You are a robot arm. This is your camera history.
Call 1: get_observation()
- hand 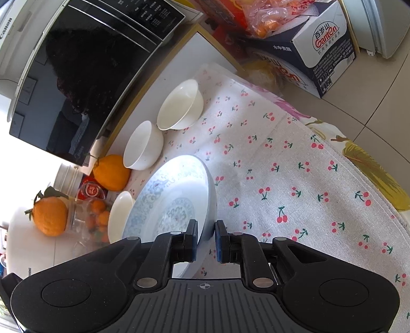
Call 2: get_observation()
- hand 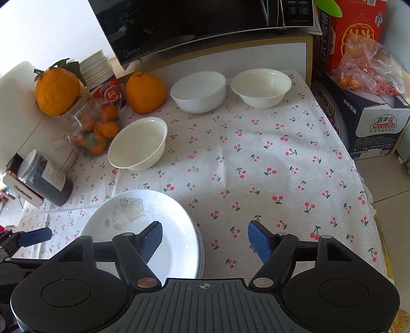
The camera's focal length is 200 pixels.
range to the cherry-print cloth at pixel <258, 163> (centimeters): 28.5
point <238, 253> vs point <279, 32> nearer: point <238, 253>
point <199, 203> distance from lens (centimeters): 27.0
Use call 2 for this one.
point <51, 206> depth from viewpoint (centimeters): 35.2
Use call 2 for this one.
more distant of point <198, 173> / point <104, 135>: point <104, 135>
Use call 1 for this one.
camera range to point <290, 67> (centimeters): 50.7
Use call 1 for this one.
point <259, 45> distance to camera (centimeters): 51.4
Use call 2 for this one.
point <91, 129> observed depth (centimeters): 36.8
